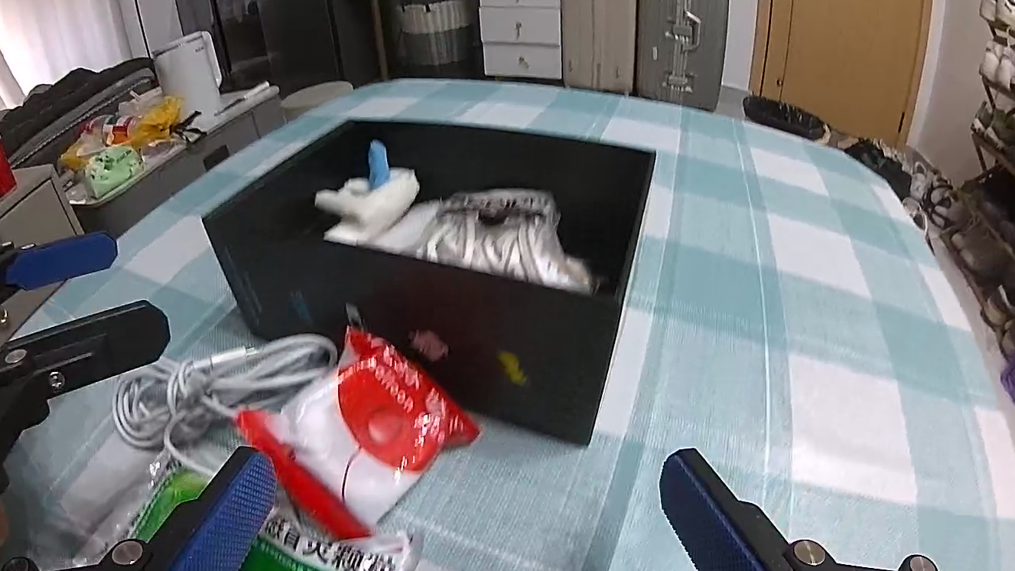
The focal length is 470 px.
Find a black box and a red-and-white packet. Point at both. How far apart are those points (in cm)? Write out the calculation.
Black box: pixel (524, 354), depth ≈ 15.2 cm
Red-and-white packet: pixel (371, 422), depth ≈ 14.8 cm
Difference in the image plane ≈ 5.4 cm
Depth difference = 15.2 - 14.8 = 0.4 cm
Distance = √(difference in the image plane² + depth difference²) = √(5.4² + 0.4²) = 5.4 cm
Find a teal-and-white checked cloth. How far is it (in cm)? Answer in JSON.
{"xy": [796, 336], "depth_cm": 20.7}
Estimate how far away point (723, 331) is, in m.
0.213
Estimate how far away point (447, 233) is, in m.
0.191
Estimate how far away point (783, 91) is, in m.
1.687
